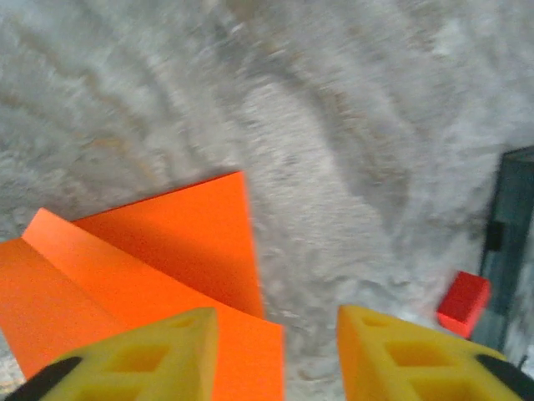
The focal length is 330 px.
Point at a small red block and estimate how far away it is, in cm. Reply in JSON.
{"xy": [464, 302], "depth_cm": 33.9}
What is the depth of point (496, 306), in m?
0.403
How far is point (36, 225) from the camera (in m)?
0.099
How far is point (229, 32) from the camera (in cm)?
13.1
